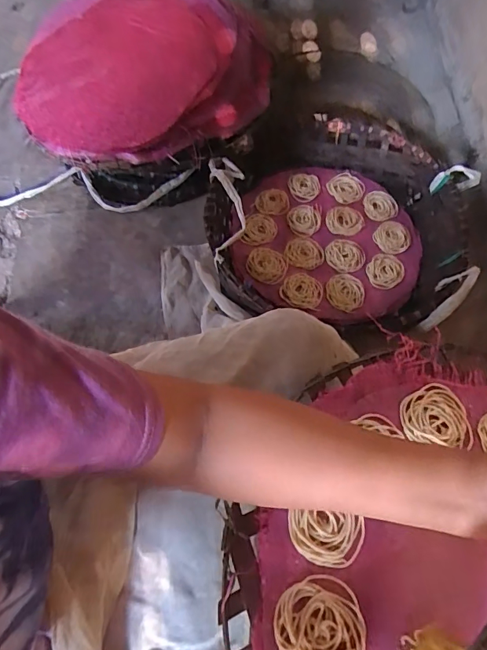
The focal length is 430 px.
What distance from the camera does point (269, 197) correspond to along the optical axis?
83.3 centimetres

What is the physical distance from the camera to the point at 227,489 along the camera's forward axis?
32.6cm

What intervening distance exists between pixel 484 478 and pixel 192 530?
0.26 m

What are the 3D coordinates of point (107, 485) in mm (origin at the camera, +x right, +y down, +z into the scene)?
(-126, 149, 408)

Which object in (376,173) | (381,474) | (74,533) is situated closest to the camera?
(381,474)

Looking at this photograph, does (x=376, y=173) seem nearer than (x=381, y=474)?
No

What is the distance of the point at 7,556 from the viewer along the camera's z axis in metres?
0.30

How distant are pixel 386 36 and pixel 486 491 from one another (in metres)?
1.23

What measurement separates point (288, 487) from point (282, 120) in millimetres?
697

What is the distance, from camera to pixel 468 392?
43.8cm

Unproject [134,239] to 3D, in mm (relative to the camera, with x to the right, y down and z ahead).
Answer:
(-212, -166, 835)

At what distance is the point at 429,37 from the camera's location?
1.08 metres

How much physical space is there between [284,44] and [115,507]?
46.62 inches

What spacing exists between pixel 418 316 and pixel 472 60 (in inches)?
26.49

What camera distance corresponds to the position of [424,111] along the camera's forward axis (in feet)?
3.33

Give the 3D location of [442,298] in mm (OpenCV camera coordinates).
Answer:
(315, -42, 668)

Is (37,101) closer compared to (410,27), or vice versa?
(37,101)

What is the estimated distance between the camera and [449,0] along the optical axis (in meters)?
1.07

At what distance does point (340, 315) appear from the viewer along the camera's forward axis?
2.451 feet

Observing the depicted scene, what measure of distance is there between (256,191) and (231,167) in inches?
4.45

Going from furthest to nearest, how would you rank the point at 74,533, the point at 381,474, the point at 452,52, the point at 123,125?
1. the point at 452,52
2. the point at 123,125
3. the point at 74,533
4. the point at 381,474

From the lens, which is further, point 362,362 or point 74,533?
point 362,362

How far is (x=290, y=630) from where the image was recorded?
344 mm
